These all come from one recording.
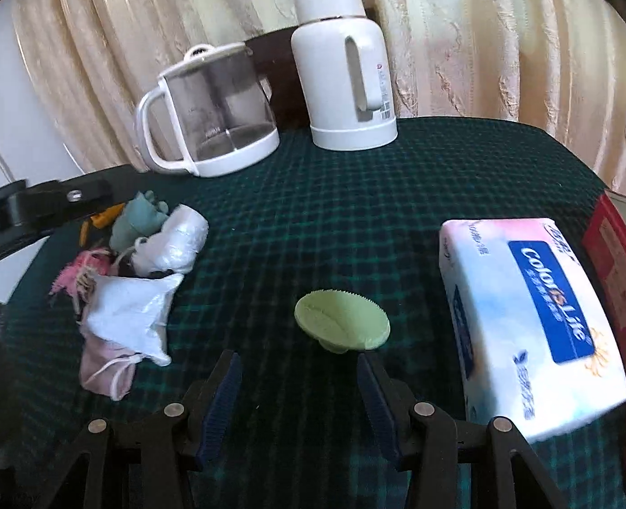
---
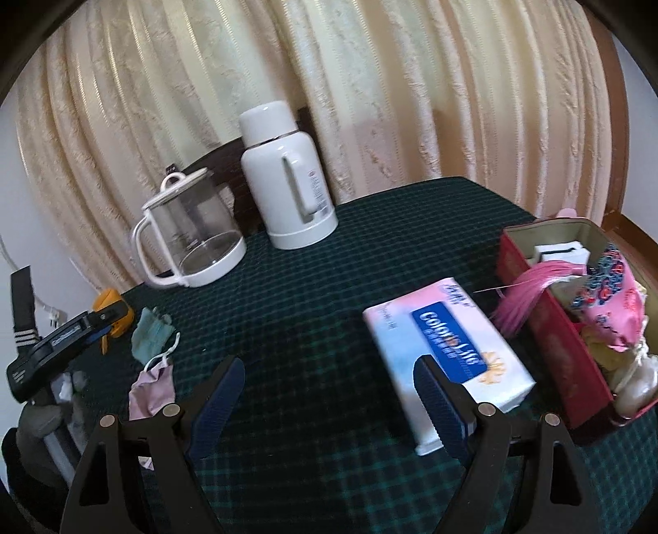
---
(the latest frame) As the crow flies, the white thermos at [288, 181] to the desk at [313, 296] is 17.6 cm.
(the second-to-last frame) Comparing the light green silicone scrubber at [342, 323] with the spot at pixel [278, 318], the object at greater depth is the spot at pixel [278, 318].
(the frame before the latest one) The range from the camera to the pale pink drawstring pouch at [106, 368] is 15.9 cm.
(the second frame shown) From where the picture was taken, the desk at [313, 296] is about 31.9 cm away.
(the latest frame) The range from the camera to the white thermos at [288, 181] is 34.8 cm.
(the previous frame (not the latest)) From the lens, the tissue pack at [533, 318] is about 9.1 cm away.
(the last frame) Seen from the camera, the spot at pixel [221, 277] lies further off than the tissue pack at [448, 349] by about 25.9 cm.
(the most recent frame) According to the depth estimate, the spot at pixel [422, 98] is 44.1 cm from the camera.
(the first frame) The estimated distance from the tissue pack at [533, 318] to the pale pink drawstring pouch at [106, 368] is 27.5 cm.
